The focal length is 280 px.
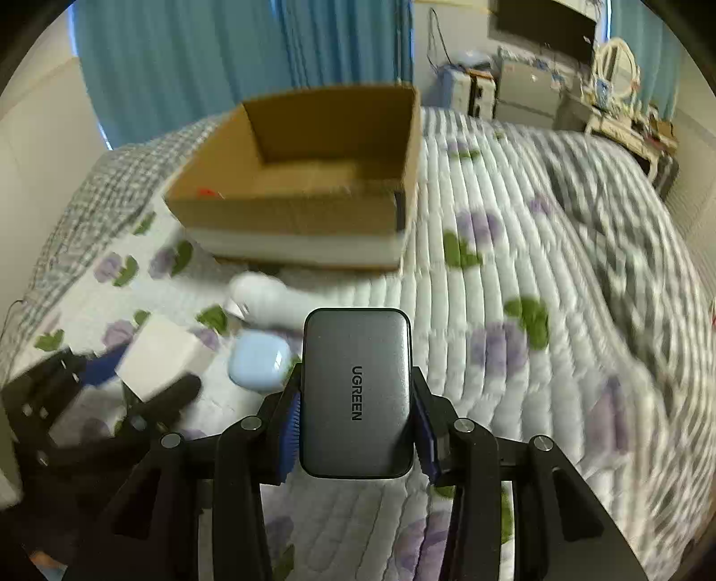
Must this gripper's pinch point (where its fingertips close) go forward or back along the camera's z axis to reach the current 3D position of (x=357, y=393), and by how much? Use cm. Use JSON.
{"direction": "back", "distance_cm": 3.8}

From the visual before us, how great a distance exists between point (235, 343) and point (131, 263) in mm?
199

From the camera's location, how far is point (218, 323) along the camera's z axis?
25.1 centimetres

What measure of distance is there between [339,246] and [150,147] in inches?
20.63

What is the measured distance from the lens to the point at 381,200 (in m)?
0.170

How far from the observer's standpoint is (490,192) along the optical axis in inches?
9.74

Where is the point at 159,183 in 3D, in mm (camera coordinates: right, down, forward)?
(-322, -190, 333)

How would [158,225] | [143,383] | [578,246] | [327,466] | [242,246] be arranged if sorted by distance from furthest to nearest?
1. [158,225]
2. [242,246]
3. [578,246]
4. [143,383]
5. [327,466]

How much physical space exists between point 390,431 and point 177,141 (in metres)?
0.629

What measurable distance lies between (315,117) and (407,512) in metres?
0.386

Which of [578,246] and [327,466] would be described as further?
[578,246]

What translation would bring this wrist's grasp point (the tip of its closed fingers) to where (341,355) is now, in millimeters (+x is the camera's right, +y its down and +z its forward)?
(-7, -17, -32)

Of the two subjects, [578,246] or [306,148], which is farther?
[306,148]

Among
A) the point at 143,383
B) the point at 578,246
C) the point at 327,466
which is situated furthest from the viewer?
the point at 578,246

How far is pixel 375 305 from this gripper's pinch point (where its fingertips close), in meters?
0.125

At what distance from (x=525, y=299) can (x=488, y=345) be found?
0.045m

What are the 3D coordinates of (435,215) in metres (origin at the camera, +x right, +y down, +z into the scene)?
(0.079, -0.086, 0.263)

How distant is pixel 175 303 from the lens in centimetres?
26.2

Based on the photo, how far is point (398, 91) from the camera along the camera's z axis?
0.786ft

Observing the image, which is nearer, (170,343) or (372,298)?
(170,343)

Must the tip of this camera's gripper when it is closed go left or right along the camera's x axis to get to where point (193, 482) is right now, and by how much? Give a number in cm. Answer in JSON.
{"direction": "left", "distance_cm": 4.8}

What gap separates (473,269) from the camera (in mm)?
218

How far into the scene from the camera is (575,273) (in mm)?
160

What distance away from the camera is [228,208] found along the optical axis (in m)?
0.194

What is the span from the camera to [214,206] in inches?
7.61

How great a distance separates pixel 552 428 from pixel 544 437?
0.051m

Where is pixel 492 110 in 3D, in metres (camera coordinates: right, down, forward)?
(0.793, -1.117, 1.196)
